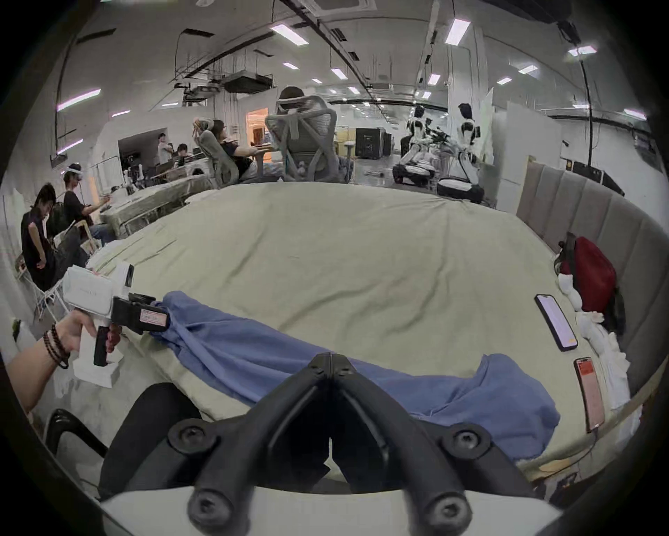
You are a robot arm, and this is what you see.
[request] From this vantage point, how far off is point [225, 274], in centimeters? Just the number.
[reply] 39.4
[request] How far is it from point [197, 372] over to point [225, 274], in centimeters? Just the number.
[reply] 23.3
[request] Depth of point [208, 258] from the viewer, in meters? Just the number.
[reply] 0.450
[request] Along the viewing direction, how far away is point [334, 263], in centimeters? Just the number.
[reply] 42.4
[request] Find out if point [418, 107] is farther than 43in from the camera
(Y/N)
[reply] Y
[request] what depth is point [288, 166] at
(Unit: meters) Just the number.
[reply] 1.382
